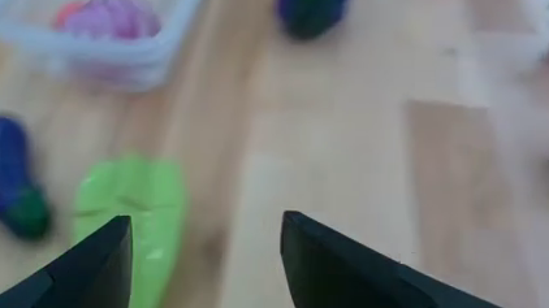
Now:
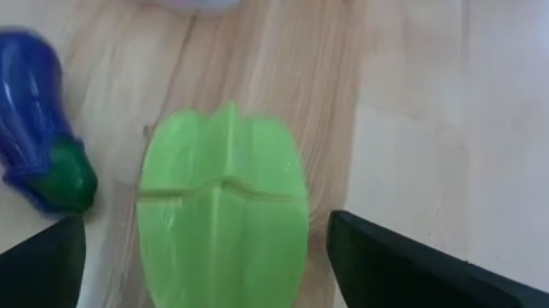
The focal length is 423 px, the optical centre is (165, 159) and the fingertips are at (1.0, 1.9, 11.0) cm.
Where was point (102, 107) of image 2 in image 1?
[62, 163]
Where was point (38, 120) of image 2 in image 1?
[12, 174]
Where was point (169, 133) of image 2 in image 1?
[93, 174]
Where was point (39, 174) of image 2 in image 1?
[12, 210]
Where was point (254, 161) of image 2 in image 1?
[151, 187]
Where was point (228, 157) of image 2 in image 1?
[120, 184]
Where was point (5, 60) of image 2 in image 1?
out of view
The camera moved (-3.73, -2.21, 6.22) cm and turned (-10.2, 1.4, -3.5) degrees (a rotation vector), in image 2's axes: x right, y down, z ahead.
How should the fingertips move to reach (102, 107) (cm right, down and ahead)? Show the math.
Same point in image 1: (62, 163)
Lens distortion: small
Corrected for the turn = (62, 163) rotated by (10.2, -1.4, 3.5) degrees = (52, 80)
Shift in x = 52 − 102 = -50 px
Pixels from centre = 52 − 165 = -113 px
Depth = (focal length × move right − pixels from centre × move ahead) ÷ shift = (423 × (-3.73) − (-113) × 6.22) ÷ (-50) = (-1577.79 − (-702.86)) ÷ (-50) = -874.93 ÷ (-50) = 17.5 cm
Right of the camera = (x − centre x) × depth ÷ focal length = (102 − 165) × 17.5 ÷ 423 = -2.6 cm
Down from the camera = (y − centre y) × depth ÷ focal length = (107 − 159) × 17.5 ÷ 423 = -2.2 cm
From the fingertips = (right, down, depth) − fingertips = (-2.6, -2.2, 17.5) − (1.0, 1.9, 11.0) = (-3.6, -4.1, 6.5) cm
Would the fingertips close on that exact spot? no
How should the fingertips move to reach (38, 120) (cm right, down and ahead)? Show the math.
Same point in image 1: (12, 174)
Lens distortion: small
Corrected for the turn = (12, 174) rotated by (10.2, -1.4, 3.5) degrees = (0, 88)
Shift in x = 0 − 38 = -38 px
Pixels from centre = 0 − 165 = -165 px
Depth = (focal length × move right − pixels from centre × move ahead) ÷ shift = (423 × (-3.73) − (-165) × 6.22) ÷ (-38) = (-1577.79 − (-1026.3)) ÷ (-38) = -551.49 ÷ (-38) = 14.5 cm
Right of the camera = (x − centre x) × depth ÷ focal length = (38 − 165) × 14.5 ÷ 423 = -4.4 cm
Down from the camera = (y − centre y) × depth ÷ focal length = (120 − 159) × 14.5 ÷ 423 = -1.3 cm
From the fingertips = (right, down, depth) − fingertips = (-4.4, -1.3, 14.5) − (1.0, 1.9, 11.0) = (-5.4, -3.2, 3.5) cm
Would the fingertips close on that exact spot? no
